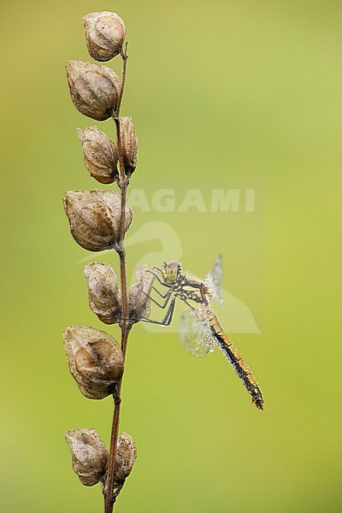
The segment joining the dried seed pod @ (93, 360) and the black darter dragonfly @ (201, 317) has a length of 4.2 centimeters.
The range from the camera to the point at (47, 306) is 25.6 centimeters.
Looking at the dried seed pod @ (93, 360) and the black darter dragonfly @ (201, 317), the camera sits closer to the dried seed pod.
